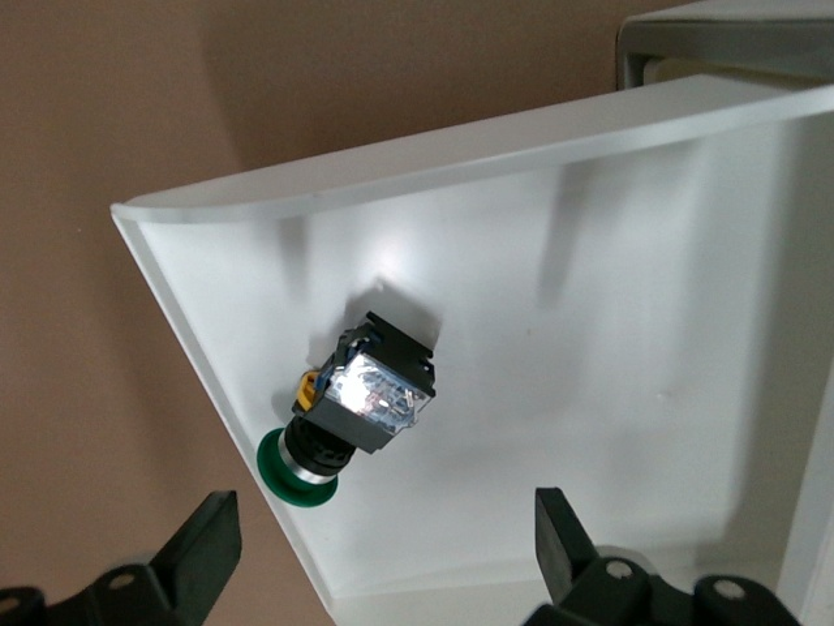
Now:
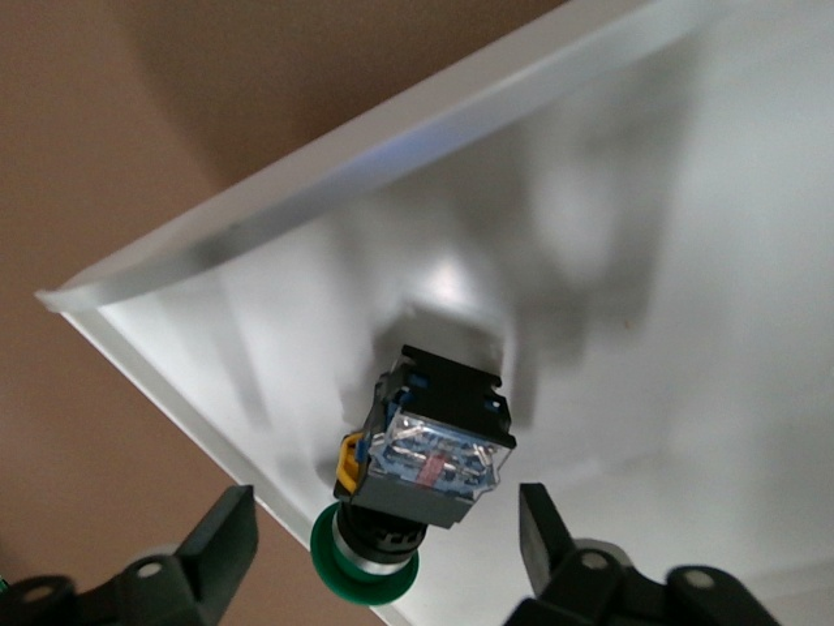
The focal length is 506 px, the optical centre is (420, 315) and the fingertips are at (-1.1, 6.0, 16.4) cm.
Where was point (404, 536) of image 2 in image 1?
[336, 454]
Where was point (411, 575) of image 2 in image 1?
[330, 491]
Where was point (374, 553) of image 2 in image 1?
[309, 463]
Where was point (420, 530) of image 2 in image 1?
[349, 451]
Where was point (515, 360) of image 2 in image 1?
[446, 341]
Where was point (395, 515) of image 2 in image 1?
[334, 434]
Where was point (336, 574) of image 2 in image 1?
[273, 477]
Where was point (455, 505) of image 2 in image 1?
[381, 434]
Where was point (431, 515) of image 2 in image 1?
[361, 440]
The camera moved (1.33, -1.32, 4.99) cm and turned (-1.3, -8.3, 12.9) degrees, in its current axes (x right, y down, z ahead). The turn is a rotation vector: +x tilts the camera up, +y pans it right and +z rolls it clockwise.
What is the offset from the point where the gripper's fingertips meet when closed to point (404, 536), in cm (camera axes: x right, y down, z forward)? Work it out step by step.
In image 1: (336, 454)
Lens distortion: small
Without the rotation = (336, 454) rotated by (1.3, 8.3, -12.9) degrees = (441, 447)
Shift in y = 447 - 536 = -89 px
Pixels from centre = 447 - 315 = 132 px
Depth = (focal length * move down - pixels from centre * move ahead) / shift = (506 * (-1.32) - 132 * 4.99) / (-89) = (-667.92 - 658.68) / (-89) = -1326.6 / (-89) = 14.9 cm
Right of the camera = (x - centre x) * depth / focal length = (404 - 420) * 14.9 / 506 = -0.5 cm
Down from the camera = (y - centre y) * depth / focal length = (536 - 315) * 14.9 / 506 = 6.5 cm
From the fingertips = (right, down, depth) - fingertips = (-0.5, 6.5, 14.9) - (-1.1, 6.0, 16.4) = (0.6, 0.5, -1.5) cm
Between the fingers? yes
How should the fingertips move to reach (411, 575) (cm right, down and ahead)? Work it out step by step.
In image 1: (330, 491)
Lens distortion: small
Without the rotation = (330, 491) rotated by (1.3, 8.3, -12.9) degrees = (443, 484)
Shift in y = 484 - 575 = -91 px
Pixels from centre = 484 - 315 = 169 px
Depth = (focal length * move down - pixels from centre * move ahead) / shift = (506 * (-1.32) - 169 * 4.99) / (-91) = (-667.92 - 843.31) / (-91) = -1511.23 / (-91) = 16.6 cm
Right of the camera = (x - centre x) * depth / focal length = (411 - 420) * 16.6 / 506 = -0.3 cm
Down from the camera = (y - centre y) * depth / focal length = (575 - 315) * 16.6 / 506 = 8.5 cm
From the fingertips = (right, down, depth) - fingertips = (-0.3, 8.5, 16.6) - (-1.1, 6.0, 16.4) = (0.8, 2.5, 0.2) cm
Between the fingers? no
